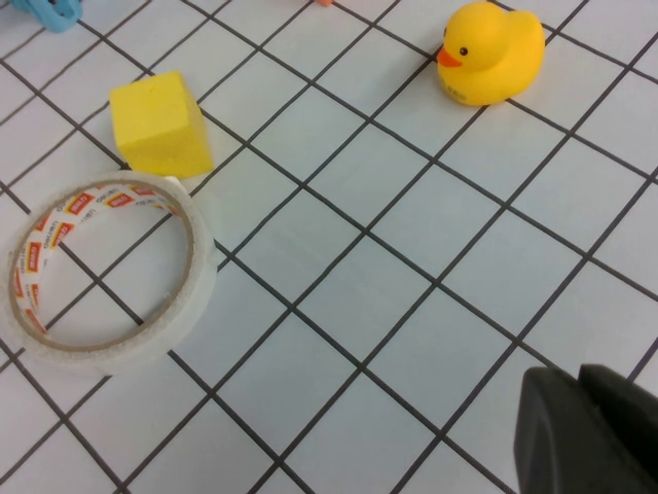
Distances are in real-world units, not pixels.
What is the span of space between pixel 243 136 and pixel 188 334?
0.10m

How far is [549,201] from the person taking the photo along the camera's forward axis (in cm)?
26.9

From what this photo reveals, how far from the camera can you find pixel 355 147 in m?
0.29

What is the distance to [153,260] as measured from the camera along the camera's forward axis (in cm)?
28.2

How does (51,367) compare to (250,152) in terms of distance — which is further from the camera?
(250,152)

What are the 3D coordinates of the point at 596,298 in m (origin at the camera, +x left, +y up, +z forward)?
(-0.104, -0.018, 0.246)

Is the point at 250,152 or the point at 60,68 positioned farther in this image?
the point at 60,68

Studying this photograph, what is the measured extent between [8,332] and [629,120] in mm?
290

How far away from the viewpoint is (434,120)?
296 millimetres

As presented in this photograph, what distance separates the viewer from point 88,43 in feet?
1.16

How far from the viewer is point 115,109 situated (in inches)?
11.04

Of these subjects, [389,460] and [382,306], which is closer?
[389,460]

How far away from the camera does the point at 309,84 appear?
318mm

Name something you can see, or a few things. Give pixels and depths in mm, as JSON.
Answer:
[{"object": "duck", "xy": [491, 50], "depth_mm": 269}, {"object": "yellow cube", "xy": [159, 124], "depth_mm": 273}, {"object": "tape roll", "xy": [103, 277], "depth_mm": 281}]

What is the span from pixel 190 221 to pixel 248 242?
2.7 cm

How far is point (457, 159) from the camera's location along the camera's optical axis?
0.28 meters

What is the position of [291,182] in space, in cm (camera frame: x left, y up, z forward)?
(1.8, 3.3, 29.1)

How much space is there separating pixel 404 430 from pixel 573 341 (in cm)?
7.3
